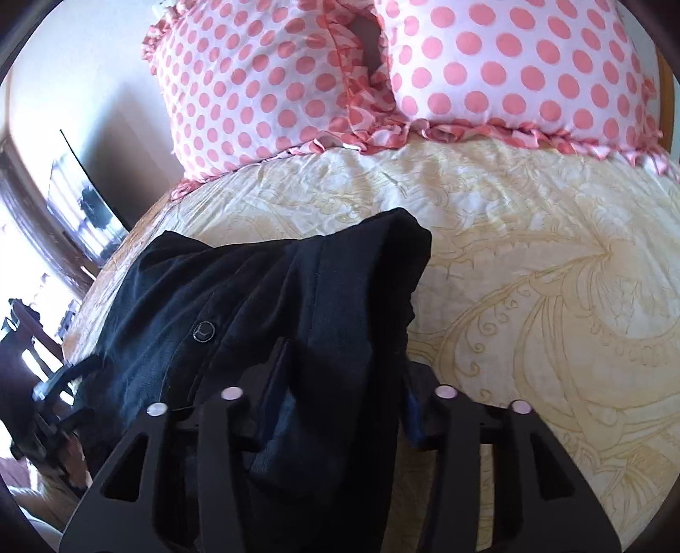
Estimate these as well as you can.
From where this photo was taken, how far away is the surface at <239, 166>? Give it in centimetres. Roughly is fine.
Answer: About 39 centimetres
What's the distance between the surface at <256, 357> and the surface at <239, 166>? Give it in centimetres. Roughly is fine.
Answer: About 38 centimetres
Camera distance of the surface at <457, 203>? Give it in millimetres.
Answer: About 173 millimetres
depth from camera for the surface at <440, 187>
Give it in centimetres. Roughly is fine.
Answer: About 19 centimetres
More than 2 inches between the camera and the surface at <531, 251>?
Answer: Yes
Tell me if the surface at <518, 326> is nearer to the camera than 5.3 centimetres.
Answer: No
